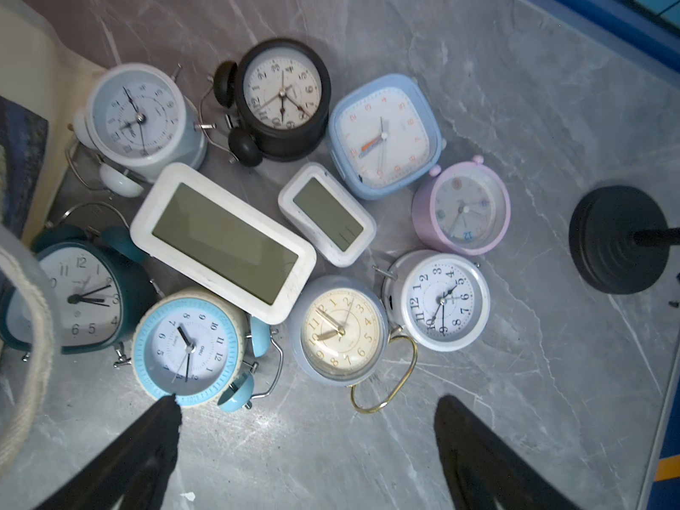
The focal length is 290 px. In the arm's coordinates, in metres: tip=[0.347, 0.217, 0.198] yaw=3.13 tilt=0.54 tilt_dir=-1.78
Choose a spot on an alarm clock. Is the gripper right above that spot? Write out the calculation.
Alarm clock: pixel (385, 140)
Where the gripper would land: (289, 327)
Error right in the image ~ 0.087 m
Error up in the image ~ 0.155 m
Image right, in the arm's axes = (cos(yaw), sin(yaw)) = (cos(3.13), sin(3.13)) = (-1.000, 0.012)
Image up, in the arm's axes = (-sin(yaw), cos(yaw)) = (-0.012, -1.000)
Move = error right * image right + error up * image up = 0.087 * (-1.000, 0.012) + 0.155 * (-0.012, -1.000) = (-0.089, -0.154) m
New position = tip + move = (0.347, 0.217) + (-0.089, -0.154) = (0.258, 0.063) m
Distance to move = sqrt((-0.089)**2 + (-0.154)**2) = 0.178 m
Lined up (within 0.02 m)? 0.178 >= 0.02, so no
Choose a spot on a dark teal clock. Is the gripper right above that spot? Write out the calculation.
Dark teal clock: pixel (93, 270)
Where the gripper would land: (289, 327)
Error right in the image ~ -0.151 m
Error up in the image ~ 0.042 m
Image right, in the arm's axes = (cos(yaw), sin(yaw)) = (cos(3.13), sin(3.13)) = (-1.000, 0.012)
Image up, in the arm's axes = (-sin(yaw), cos(yaw)) = (-0.012, -1.000)
Move = error right * image right + error up * image up = -0.151 * (-1.000, 0.012) + 0.042 * (-0.012, -1.000) = (0.150, -0.044) m
New position = tip + move = (0.347, 0.217) + (0.150, -0.044) = (0.497, 0.173) m
Distance to move = sqrt(0.150**2 + (-0.044)**2) = 0.156 m
Lined up (within 0.02 m)? 0.156 >= 0.02, so no
